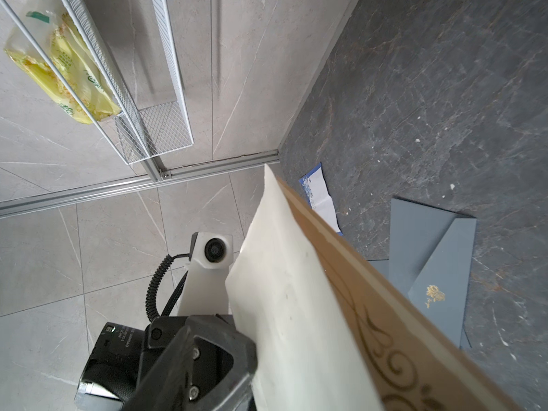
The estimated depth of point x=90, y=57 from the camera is 9 in.
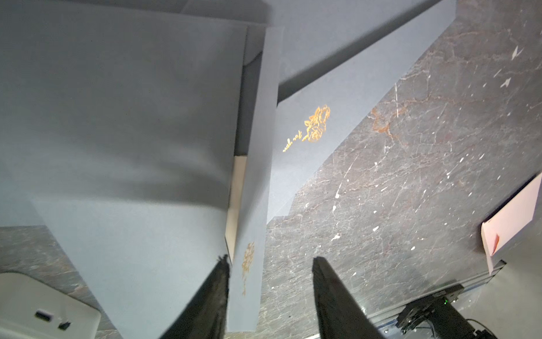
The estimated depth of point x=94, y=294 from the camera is 5 in.
